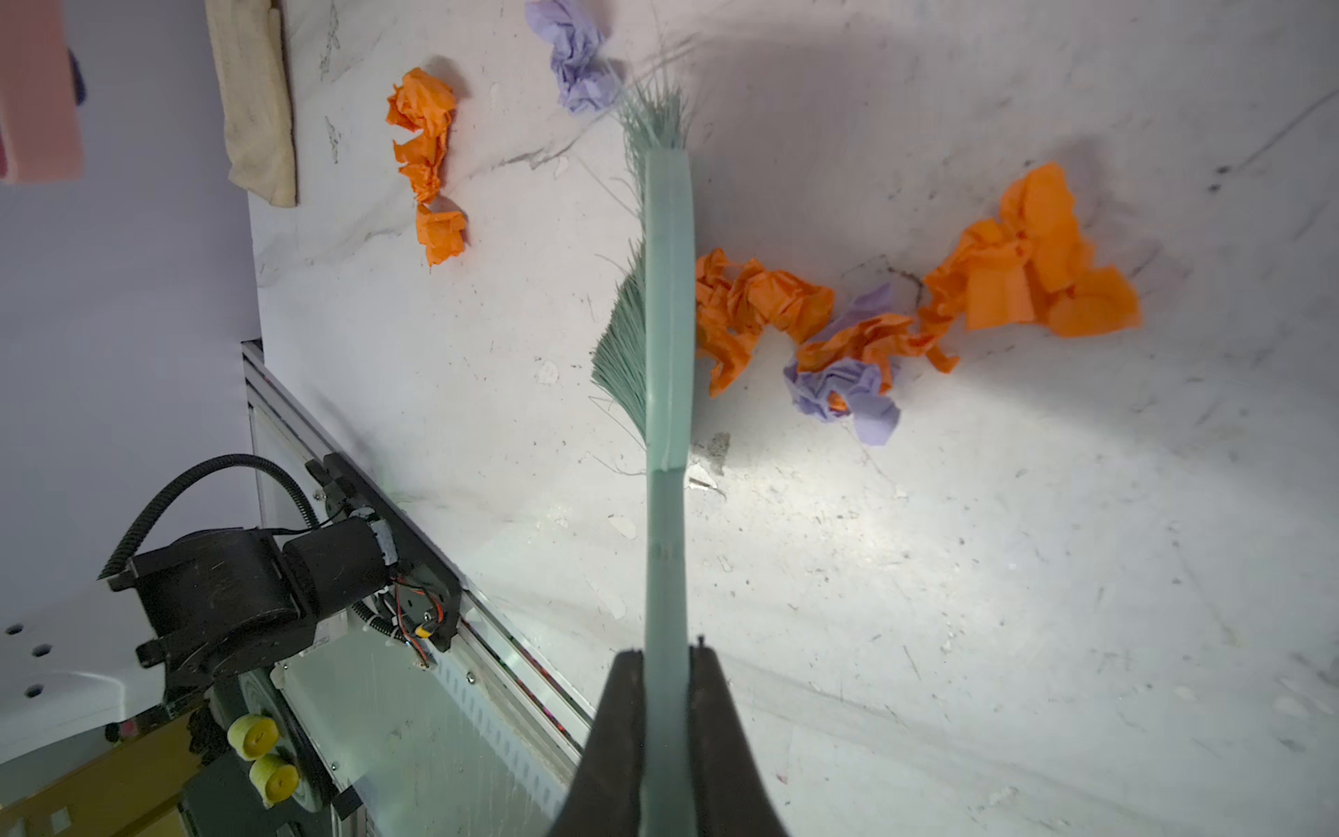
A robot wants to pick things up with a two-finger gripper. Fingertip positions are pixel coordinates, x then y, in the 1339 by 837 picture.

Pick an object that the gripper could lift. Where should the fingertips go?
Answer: [[415, 41], [468, 165]]

